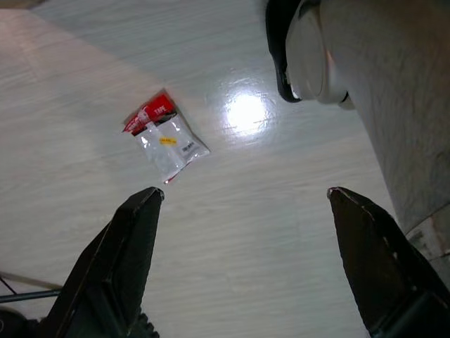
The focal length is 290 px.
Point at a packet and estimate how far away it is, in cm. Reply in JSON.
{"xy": [163, 134], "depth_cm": 59.4}
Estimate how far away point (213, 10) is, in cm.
48.5
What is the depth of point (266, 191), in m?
0.678
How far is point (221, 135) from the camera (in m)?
0.606
